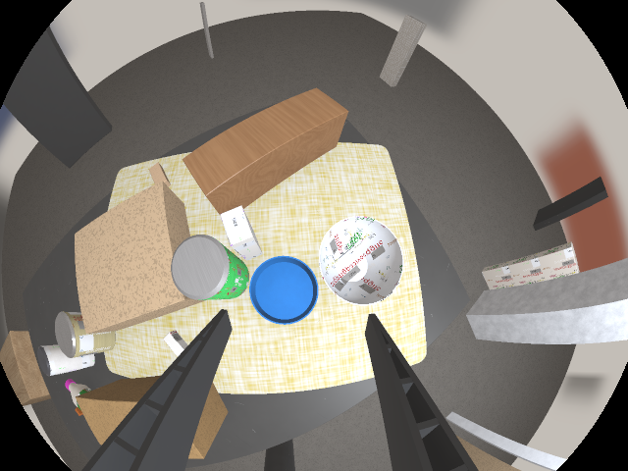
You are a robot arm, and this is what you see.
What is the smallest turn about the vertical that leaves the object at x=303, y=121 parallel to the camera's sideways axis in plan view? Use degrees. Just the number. 42
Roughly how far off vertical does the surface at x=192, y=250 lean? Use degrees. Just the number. 90
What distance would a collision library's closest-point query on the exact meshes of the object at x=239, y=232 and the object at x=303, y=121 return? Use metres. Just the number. 0.03
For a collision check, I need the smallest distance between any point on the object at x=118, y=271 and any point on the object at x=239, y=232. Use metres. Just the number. 0.08
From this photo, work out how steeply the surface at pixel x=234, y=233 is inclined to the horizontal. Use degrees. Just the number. 0
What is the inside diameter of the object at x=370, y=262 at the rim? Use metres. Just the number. 0.12
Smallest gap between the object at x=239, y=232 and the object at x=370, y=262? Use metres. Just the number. 0.08
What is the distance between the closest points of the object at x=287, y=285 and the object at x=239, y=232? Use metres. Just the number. 0.02
